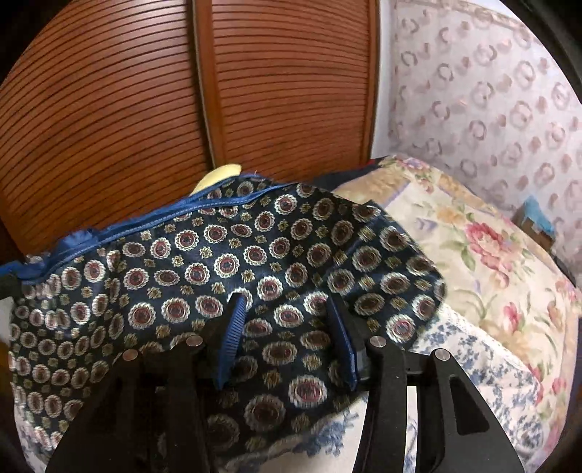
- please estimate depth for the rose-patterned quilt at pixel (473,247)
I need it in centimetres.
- 58.0 centimetres
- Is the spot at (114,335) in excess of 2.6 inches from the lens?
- yes
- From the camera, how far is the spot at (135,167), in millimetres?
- 450 millimetres
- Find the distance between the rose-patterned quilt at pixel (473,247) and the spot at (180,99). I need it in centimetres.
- 100.0 centimetres
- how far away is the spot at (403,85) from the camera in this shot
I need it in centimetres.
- 128.0 centimetres
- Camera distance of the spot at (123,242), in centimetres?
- 12.2 centimetres
